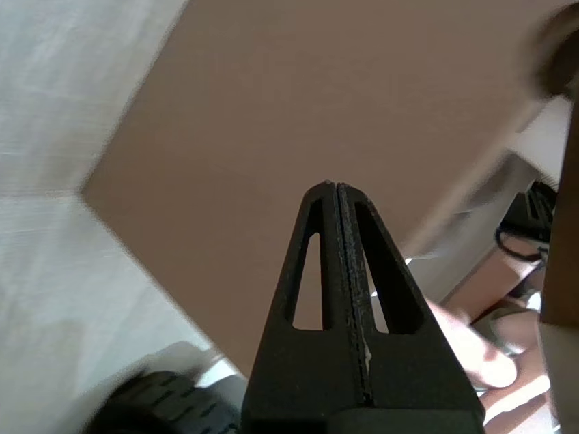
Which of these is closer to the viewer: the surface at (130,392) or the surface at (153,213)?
the surface at (153,213)

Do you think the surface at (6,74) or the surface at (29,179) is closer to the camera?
the surface at (6,74)

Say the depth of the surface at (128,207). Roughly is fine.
19 cm

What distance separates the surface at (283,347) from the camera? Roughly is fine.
8 cm

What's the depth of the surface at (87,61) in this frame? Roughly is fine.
14 cm

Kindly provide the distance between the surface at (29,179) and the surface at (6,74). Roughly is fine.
4 cm

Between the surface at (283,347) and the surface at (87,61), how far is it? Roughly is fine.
11 cm

